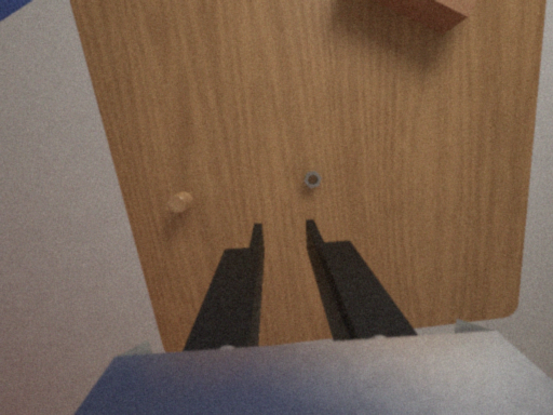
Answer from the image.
What planar move lines the claw up with the nut near 318,178, no forward motion?
1. 4 cm to the right / 2 cm down
2. 4 cm to the left / 2 cm down
3. 4 cm to the left / 2 cm up
4. 4 cm to the right / 2 cm up
4
What planar move lines the claw up with the cylinder near 179,202, no forward motion?
1. 10 cm to the left / 0 cm up
2. 10 cm to the right / 0 cm up
1
What planar move lines the claw up with point 217,5, no forward motion?
1. 6 cm to the left / 18 cm up
2. 6 cm to the right / 18 cm up
3. 6 cm to the left / 18 cm down
4. 6 cm to the right / 18 cm down
1
What planar move lines the claw up with point 302,66, no forward motion?
1. 2 cm to the right / 13 cm up
2. 2 cm to the left / 13 cm down
3. 2 cm to the right / 13 cm down
4. 2 cm to the left / 13 cm up
1
How far should the end effector advance along its axis to be level with the nut near 318,178?
1. 10 cm
2. 35 cm
3. 18 cm
1
Should you shift left or right to be lined up with point 396,236?
1. left
2. right
2
